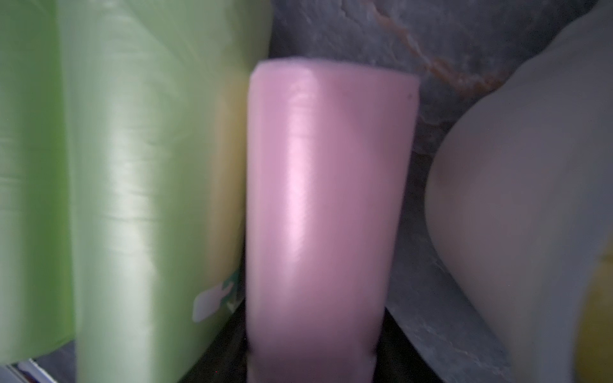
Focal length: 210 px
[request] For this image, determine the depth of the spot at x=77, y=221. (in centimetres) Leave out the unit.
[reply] 6.4
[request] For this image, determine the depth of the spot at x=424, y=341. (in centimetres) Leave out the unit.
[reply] 10.4
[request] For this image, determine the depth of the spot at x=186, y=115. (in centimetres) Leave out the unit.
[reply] 5.7
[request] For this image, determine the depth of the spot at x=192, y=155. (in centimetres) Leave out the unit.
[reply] 6.0
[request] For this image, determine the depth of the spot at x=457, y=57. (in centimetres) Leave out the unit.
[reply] 7.9
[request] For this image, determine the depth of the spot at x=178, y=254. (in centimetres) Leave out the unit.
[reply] 6.5
